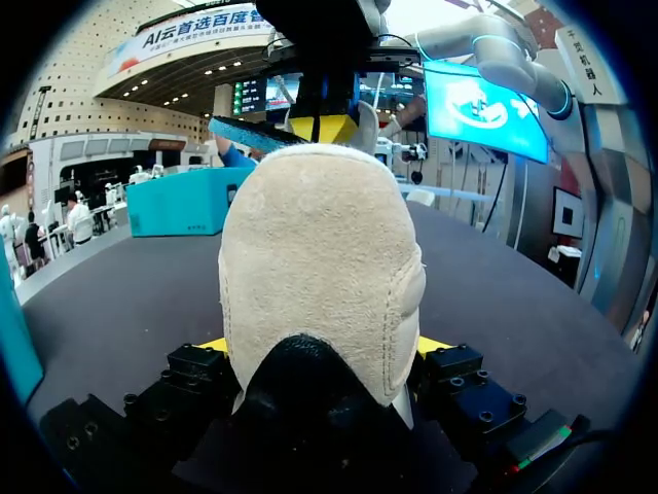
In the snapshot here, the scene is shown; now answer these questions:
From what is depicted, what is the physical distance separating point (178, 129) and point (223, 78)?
2365 mm

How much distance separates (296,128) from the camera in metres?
0.132

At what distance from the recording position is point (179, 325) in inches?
5.92

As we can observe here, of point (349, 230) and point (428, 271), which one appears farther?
point (428, 271)

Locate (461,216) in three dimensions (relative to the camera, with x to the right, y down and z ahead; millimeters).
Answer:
(2394, -633, 3328)

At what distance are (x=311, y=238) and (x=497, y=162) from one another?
3.781m

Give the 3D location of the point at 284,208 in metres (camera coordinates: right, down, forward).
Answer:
(-0.012, -0.013, 0.061)

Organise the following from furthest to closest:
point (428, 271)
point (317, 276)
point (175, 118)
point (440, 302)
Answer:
1. point (175, 118)
2. point (428, 271)
3. point (440, 302)
4. point (317, 276)

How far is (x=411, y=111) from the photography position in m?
4.224

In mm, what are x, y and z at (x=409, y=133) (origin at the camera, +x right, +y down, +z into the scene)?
(2294, -3297, 5088)

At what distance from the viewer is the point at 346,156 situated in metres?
0.061

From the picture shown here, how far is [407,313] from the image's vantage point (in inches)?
2.48

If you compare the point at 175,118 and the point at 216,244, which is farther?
the point at 175,118

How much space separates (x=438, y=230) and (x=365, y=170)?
0.474 meters

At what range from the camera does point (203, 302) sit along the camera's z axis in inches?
7.41

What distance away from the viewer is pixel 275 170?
61mm

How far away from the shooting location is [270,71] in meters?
0.137

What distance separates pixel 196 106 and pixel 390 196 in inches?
314.76

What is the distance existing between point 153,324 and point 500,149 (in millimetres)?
1834

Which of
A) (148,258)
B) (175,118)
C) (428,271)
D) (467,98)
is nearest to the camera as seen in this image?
(428,271)

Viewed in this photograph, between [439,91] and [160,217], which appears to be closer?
[160,217]

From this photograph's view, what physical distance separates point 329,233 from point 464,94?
175.2 centimetres

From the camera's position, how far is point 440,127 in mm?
1172
